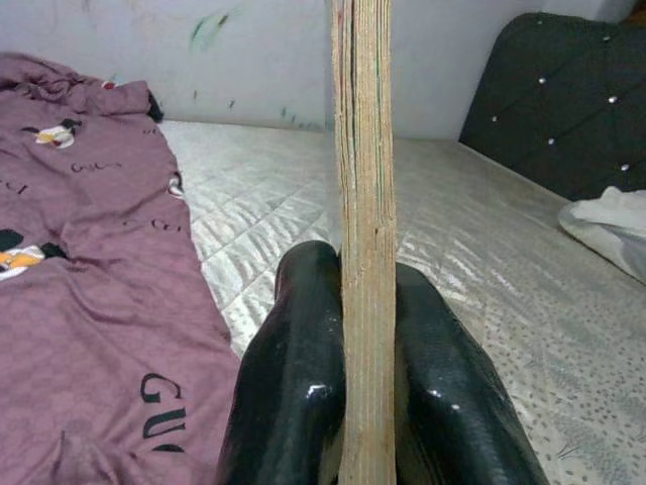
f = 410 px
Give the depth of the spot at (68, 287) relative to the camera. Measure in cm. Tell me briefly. The spot at (68, 287) lies at roughly 54.8cm from the camera.
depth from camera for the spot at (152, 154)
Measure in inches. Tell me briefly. In camera coordinates, the spot at (152, 154) has a depth of 37.2in.
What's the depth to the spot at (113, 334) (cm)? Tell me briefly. The spot at (113, 334) appears at a camera distance of 49.8cm.
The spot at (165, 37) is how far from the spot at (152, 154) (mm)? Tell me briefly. The spot at (152, 154) and the spot at (165, 37) are 462mm apart.
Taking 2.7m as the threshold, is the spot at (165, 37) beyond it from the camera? no
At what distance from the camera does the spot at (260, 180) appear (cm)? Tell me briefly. The spot at (260, 180) has a depth from the camera of 103.3cm.
